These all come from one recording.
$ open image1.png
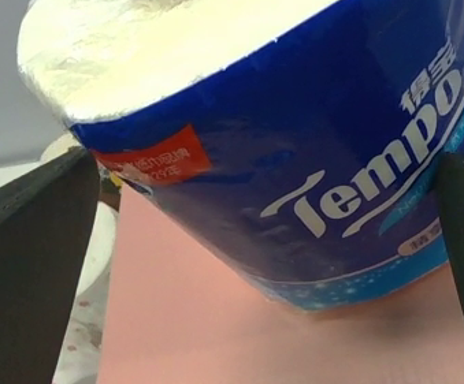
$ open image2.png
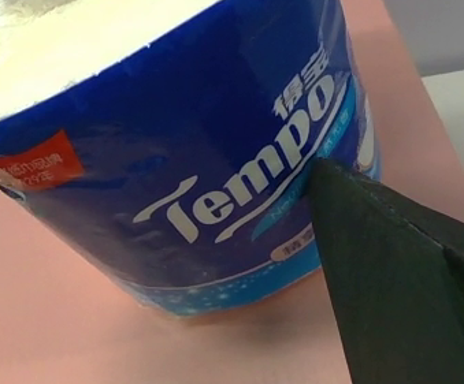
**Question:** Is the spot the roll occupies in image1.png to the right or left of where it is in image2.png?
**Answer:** Right

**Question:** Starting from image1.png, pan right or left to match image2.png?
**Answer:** Right

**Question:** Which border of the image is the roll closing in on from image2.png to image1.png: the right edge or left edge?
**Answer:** Right edge

